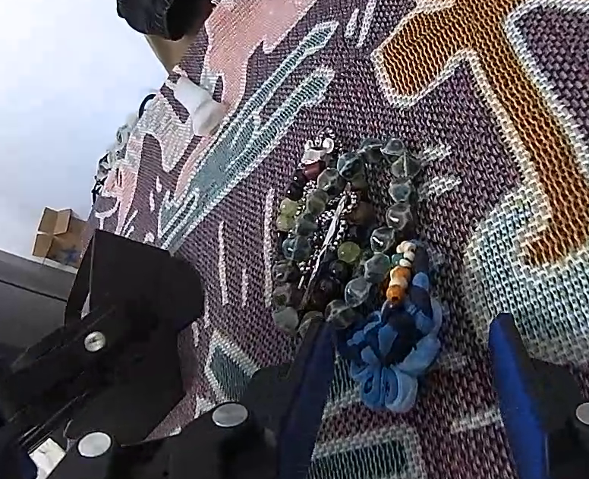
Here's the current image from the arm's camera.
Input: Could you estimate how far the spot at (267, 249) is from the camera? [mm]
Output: About 232 mm.
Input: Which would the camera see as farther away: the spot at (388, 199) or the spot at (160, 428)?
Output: The spot at (160, 428) sits farther back.
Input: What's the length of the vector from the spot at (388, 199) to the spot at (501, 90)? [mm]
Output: Best guess: 55 mm.
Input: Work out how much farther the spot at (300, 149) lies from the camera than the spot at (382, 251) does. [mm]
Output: The spot at (300, 149) is farther by 82 mm.
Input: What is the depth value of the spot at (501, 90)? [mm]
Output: Depth: 139 mm.
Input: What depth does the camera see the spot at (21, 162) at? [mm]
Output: About 2148 mm.
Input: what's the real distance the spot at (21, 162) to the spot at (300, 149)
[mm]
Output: My estimate is 2440 mm.
